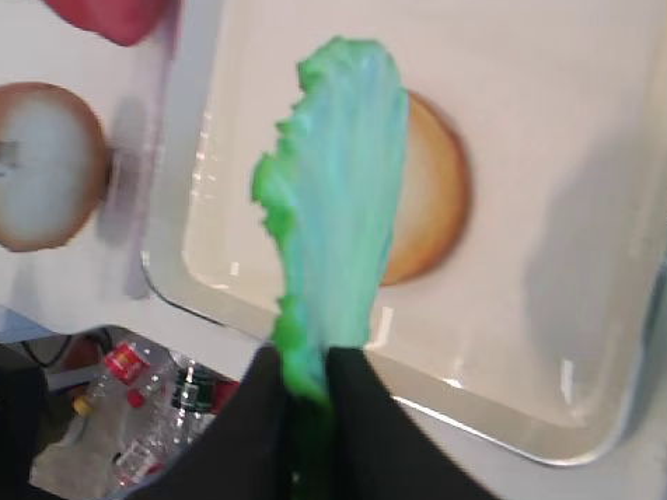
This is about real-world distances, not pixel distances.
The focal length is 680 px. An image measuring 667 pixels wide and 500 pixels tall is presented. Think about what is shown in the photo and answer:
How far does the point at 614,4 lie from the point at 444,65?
7.4cm

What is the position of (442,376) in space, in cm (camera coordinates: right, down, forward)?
(5.2, 6.0, 32.9)

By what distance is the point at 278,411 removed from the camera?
0.308 ft

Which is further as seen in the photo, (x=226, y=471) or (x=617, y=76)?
(x=617, y=76)

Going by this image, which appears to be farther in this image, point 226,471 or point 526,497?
point 526,497

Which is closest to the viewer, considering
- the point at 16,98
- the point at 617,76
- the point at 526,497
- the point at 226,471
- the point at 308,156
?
the point at 226,471

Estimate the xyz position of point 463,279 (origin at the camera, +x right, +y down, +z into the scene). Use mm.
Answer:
(60, 14, 321)

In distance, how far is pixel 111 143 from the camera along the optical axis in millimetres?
433

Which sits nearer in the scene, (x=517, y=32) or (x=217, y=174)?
(x=517, y=32)

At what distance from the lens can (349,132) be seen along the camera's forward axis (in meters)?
0.127

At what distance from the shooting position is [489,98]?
31.4cm

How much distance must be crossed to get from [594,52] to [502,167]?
0.060m

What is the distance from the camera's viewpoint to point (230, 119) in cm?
38.9

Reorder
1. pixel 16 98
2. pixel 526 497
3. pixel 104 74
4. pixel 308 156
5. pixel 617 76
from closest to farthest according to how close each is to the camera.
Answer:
pixel 308 156 < pixel 617 76 < pixel 526 497 < pixel 16 98 < pixel 104 74

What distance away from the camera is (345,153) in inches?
4.90

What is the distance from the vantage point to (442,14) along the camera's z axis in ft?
1.065

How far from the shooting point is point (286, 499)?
10.2 cm

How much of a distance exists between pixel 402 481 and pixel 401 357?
0.868 feet

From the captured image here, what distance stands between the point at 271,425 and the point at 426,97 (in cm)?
26.3

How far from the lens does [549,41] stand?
30.2 centimetres

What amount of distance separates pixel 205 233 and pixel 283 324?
306mm

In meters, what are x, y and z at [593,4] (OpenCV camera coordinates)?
(0.109, -0.103, 0.293)

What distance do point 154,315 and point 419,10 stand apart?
234 mm
